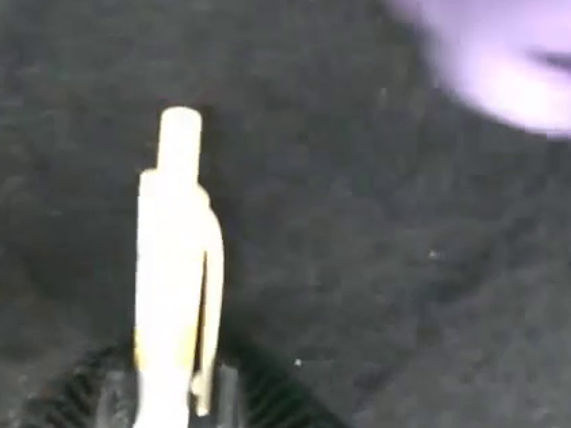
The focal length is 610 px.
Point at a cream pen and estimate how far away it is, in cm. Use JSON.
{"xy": [175, 268], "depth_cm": 10.3}
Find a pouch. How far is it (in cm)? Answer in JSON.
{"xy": [547, 27], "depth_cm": 8.5}
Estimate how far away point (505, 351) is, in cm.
11.3
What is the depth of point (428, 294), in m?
0.108
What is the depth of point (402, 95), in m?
0.091
